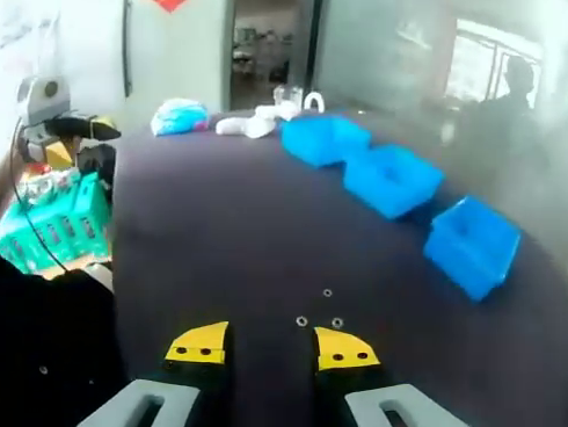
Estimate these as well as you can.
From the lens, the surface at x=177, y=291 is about 21.5 cm away.
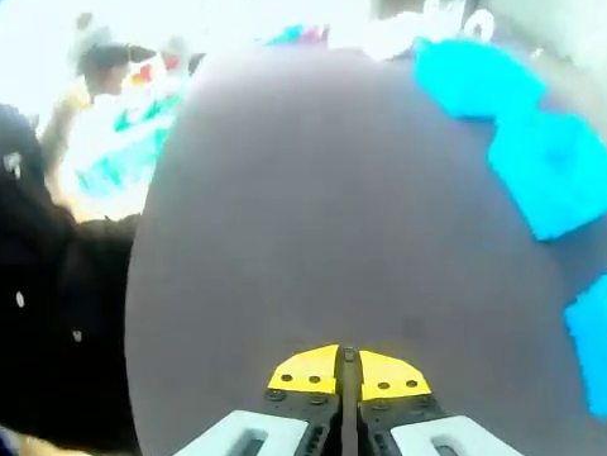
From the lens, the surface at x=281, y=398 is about 6.9 cm away.
